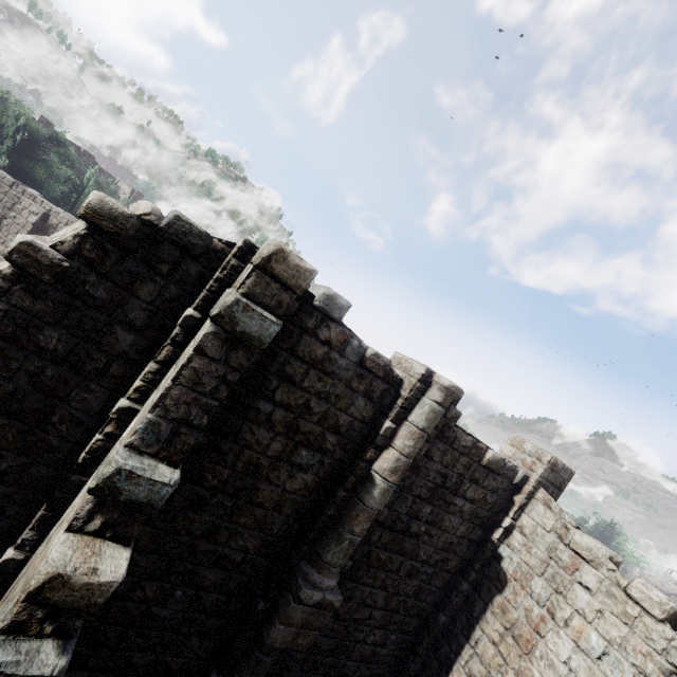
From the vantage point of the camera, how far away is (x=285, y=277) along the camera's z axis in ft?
15.5

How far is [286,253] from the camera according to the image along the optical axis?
4.65m

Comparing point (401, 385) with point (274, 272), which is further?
point (401, 385)

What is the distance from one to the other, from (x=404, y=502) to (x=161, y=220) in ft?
24.7

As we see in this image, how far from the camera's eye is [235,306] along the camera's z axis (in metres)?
4.45

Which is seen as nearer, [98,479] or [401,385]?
[98,479]

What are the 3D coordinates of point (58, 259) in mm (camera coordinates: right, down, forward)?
(-3778, -1064, 4570)

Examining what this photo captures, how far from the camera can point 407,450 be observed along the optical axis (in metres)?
6.82

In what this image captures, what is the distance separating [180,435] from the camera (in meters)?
4.57

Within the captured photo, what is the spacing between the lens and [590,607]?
700 cm

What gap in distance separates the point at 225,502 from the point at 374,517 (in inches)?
122

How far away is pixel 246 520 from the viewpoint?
21.3 ft

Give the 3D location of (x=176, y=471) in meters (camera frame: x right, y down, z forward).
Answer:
(-2.14, 1.75, 4.46)

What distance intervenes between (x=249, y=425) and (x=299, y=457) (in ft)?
4.10

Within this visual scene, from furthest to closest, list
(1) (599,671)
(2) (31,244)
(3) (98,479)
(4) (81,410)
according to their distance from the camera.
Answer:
(1) (599,671) > (4) (81,410) > (2) (31,244) > (3) (98,479)

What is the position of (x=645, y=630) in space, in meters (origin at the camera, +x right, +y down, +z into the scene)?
(5.71, 5.43, 6.29)

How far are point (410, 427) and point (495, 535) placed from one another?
15.4 ft

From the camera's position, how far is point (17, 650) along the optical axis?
350cm

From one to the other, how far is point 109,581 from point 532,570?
886cm

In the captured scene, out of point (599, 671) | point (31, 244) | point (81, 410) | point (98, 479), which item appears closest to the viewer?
point (98, 479)

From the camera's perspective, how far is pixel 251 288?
4.64m

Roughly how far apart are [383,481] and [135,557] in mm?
4602

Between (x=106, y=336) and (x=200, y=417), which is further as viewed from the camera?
(x=106, y=336)
